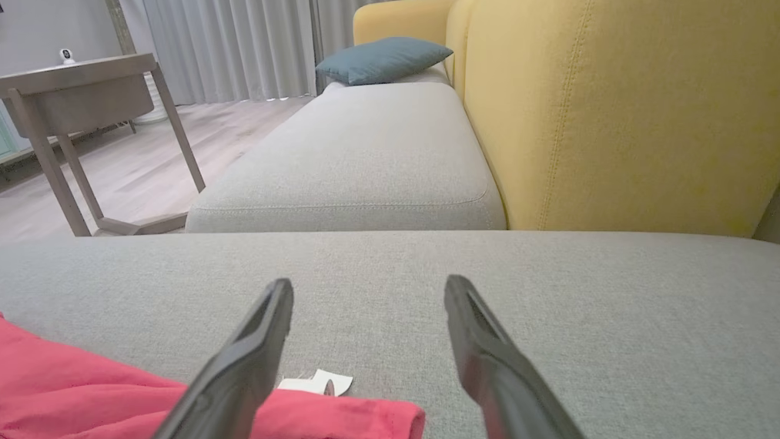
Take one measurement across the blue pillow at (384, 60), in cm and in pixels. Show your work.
True size ≈ 50.8 cm
Opposite edges: (328, 75), (441, 46)
Size in pixels = √((441 − 328)² + (75 − 46)²) = 117 px
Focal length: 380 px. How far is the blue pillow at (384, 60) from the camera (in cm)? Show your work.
Depth = focal length × true size / size in pixels = 380 × 50.8 / 117 = 165.0 cm
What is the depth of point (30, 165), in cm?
240.9
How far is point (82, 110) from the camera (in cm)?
96.6
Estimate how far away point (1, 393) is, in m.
0.248
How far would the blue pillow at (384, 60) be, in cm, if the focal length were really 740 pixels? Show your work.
Depth = focal length × true size / size in pixels = 740 × 50.8 / 117 = 321.3 cm
